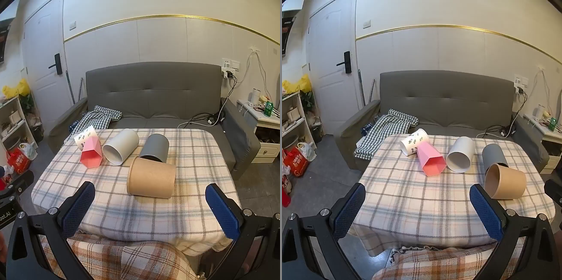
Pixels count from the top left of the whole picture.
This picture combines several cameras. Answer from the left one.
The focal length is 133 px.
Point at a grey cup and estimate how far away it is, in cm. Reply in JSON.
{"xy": [155, 147], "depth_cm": 31.8}
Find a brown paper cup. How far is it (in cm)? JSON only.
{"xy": [152, 178], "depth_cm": 23.8}
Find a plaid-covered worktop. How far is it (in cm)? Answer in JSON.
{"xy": [172, 215], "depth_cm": 23.8}
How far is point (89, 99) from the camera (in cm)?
106.8
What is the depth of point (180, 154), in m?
0.39
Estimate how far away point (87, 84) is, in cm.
100.9
